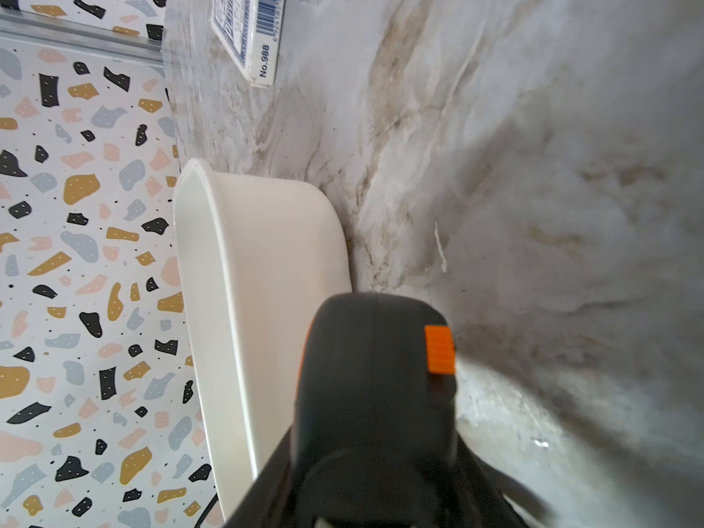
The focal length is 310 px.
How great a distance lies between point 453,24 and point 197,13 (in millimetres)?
381

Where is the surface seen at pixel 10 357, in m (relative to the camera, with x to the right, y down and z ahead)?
(-0.561, 0.144, 0.547)

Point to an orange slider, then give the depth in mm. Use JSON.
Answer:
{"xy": [439, 348], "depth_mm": 72}

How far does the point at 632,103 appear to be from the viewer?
0.208 feet

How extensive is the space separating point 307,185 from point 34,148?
2.201 feet

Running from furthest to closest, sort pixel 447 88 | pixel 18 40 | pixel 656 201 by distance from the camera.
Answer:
pixel 18 40
pixel 447 88
pixel 656 201

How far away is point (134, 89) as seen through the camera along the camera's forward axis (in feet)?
2.08

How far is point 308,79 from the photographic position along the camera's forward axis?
0.18 metres

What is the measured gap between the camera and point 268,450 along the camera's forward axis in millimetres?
124

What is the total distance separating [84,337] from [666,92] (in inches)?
30.87

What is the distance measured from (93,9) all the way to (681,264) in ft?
2.65

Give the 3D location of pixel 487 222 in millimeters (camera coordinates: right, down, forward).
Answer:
(44, -13, 97)

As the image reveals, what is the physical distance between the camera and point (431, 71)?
10.6 centimetres

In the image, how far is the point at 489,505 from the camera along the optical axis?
2.39 inches

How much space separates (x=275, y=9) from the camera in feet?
0.61

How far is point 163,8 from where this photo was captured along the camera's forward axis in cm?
55.6

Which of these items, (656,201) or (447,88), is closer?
(656,201)

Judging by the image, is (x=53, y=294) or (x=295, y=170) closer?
(x=295, y=170)
